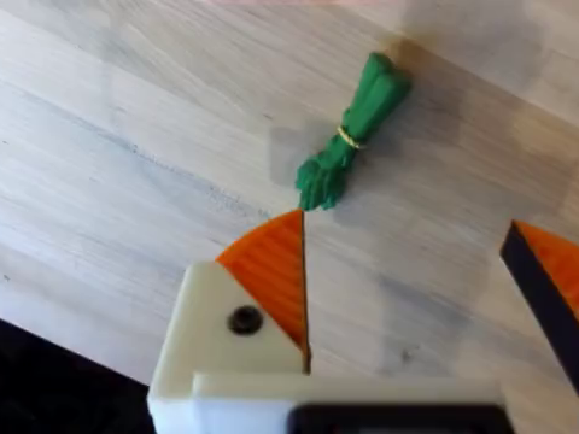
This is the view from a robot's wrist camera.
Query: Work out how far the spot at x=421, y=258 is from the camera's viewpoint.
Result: ~305 mm.
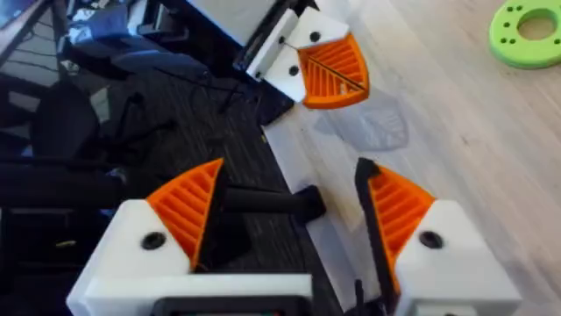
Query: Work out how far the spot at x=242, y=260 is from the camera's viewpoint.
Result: ~1540 mm.
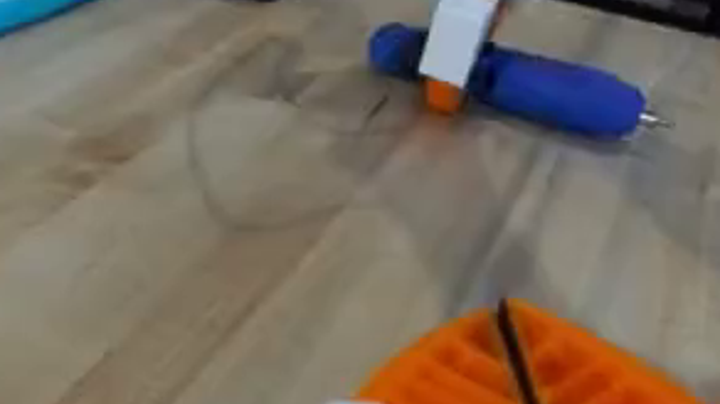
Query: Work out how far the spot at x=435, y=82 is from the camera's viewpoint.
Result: ~649 mm.
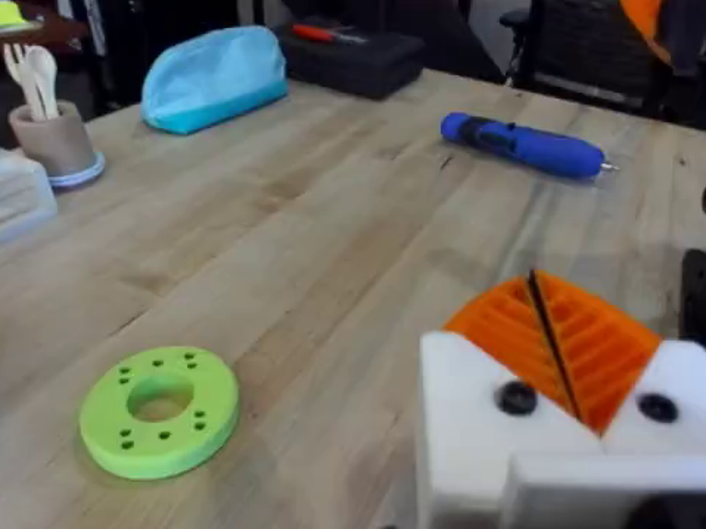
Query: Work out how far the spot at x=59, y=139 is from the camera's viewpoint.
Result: ~537 mm.
